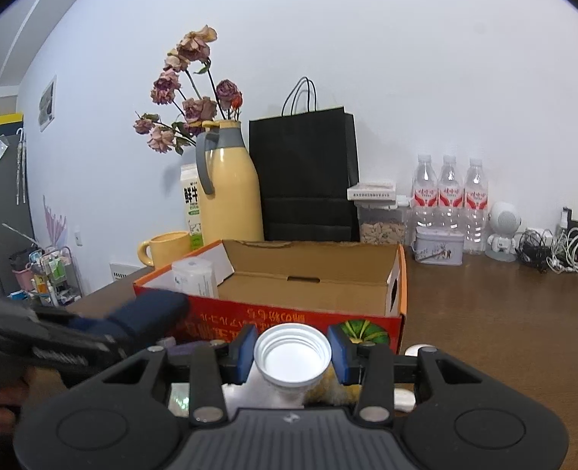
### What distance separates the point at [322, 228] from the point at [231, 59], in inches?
Roughly 23.6 in.

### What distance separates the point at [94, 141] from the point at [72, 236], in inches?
Roughly 27.0 in.

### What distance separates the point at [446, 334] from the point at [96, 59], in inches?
Roughly 69.0 in.

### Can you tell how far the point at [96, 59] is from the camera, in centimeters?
Roughly 100.9 cm.

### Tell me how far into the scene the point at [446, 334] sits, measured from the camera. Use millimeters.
Roughly 291 mm.

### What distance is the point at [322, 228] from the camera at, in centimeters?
Roughly 63.2 cm.

